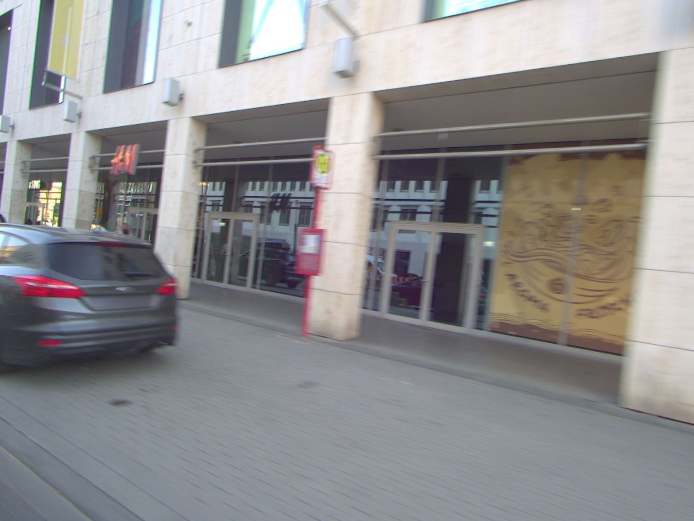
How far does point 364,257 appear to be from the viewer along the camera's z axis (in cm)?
785

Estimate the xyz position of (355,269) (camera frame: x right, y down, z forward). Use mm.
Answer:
(142, 155, 7615)

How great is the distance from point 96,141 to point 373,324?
10265mm

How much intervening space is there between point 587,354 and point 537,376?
103 inches

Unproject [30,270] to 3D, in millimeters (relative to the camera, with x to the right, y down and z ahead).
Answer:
(-3012, 89, 4081)

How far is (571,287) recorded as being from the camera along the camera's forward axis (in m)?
8.54

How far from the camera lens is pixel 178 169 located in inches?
408

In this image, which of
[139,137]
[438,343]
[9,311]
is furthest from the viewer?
[139,137]

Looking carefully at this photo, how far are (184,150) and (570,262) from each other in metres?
8.92

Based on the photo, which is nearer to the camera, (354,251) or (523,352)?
(354,251)

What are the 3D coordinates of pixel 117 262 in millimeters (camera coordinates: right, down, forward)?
(-2408, 21, 4496)

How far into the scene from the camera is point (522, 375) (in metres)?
6.41

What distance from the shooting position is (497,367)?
6.69 m

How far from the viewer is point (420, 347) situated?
25.2ft

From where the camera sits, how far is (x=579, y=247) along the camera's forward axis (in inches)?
336

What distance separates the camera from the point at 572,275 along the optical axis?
8569mm

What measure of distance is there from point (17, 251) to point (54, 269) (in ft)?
2.18

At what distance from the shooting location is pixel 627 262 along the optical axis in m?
8.09

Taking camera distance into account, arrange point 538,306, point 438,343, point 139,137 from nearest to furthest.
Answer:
point 438,343, point 538,306, point 139,137

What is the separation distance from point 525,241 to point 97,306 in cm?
795

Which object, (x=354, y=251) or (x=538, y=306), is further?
(x=538, y=306)

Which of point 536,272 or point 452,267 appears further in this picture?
point 452,267

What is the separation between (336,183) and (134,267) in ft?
13.4
